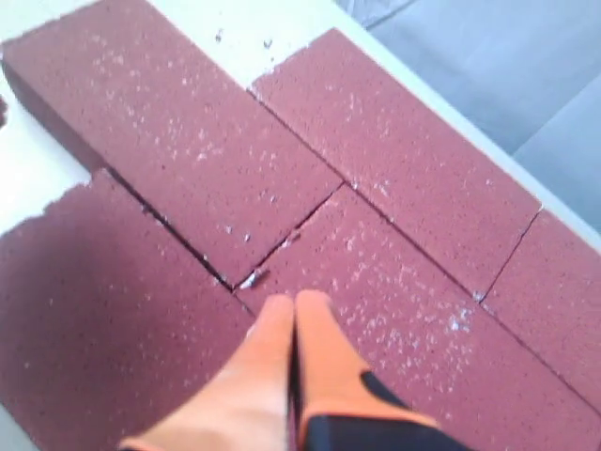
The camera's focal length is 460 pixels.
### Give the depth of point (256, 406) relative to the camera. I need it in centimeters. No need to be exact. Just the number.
7

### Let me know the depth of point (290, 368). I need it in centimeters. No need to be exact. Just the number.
9

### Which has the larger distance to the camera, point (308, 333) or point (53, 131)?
point (53, 131)

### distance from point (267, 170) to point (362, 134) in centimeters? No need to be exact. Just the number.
9

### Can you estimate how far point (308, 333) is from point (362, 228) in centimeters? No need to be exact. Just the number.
24

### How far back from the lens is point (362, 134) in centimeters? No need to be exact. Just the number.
37

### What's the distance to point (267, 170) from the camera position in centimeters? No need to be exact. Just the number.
33

